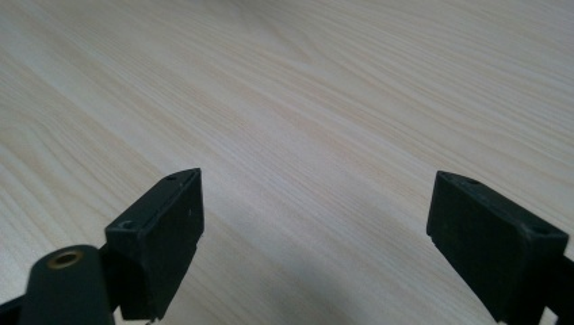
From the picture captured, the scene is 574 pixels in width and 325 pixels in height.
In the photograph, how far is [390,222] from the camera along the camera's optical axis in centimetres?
15.4

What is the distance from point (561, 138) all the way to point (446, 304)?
0.519 ft

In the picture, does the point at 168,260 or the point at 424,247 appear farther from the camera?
the point at 424,247

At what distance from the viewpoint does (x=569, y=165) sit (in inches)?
7.46

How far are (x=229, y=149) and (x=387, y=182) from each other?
9.2 centimetres

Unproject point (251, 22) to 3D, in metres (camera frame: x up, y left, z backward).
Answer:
(0.113, 0.029, -0.238)

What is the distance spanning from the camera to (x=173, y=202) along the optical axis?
77mm

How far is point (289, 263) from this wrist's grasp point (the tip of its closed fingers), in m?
0.048

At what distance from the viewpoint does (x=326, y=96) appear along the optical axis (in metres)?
0.200

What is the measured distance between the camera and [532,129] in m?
0.206

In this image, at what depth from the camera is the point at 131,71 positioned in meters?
0.194

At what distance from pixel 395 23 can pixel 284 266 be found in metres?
0.234

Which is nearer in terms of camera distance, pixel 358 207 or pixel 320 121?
pixel 358 207

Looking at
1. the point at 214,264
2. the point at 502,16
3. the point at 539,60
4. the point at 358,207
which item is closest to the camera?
the point at 214,264

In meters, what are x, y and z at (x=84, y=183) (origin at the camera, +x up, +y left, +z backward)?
(-0.011, 0.102, -0.148)

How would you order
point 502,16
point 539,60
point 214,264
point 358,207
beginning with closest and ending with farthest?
point 214,264 < point 358,207 < point 539,60 < point 502,16

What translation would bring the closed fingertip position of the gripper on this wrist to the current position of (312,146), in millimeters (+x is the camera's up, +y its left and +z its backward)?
(16, -6, -63)

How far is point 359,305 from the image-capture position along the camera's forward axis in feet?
0.427

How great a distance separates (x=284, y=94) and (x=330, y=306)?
0.427 ft

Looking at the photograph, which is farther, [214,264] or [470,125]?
[470,125]

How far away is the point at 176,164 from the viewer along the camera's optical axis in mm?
159

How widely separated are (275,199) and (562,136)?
0.208 m

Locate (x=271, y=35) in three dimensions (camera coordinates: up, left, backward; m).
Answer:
(0.099, 0.012, -0.230)

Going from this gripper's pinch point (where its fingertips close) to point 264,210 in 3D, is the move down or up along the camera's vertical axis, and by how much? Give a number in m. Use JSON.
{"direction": "down", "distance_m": 0.018}

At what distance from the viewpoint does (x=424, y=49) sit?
24.4 centimetres

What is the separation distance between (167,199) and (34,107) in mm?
154

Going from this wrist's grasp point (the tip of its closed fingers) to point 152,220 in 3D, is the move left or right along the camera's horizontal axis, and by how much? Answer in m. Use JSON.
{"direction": "left", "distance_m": 0.040}
